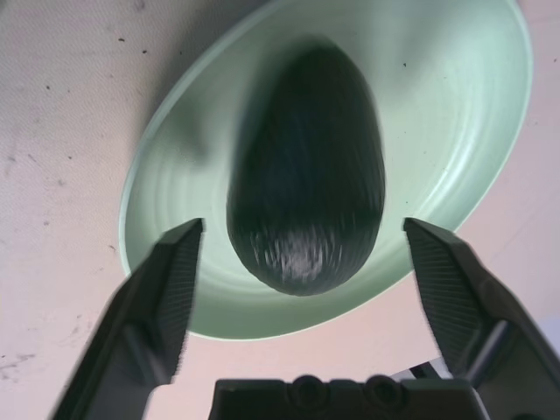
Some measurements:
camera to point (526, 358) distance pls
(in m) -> Looks like 0.071 metres.
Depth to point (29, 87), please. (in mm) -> Close to 105 millimetres.
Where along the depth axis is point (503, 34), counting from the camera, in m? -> Looks like 0.138 metres.
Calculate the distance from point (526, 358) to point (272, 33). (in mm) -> Roughly 113 millimetres in a straight line.
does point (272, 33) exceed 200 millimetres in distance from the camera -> no
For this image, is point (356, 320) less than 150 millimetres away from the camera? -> no
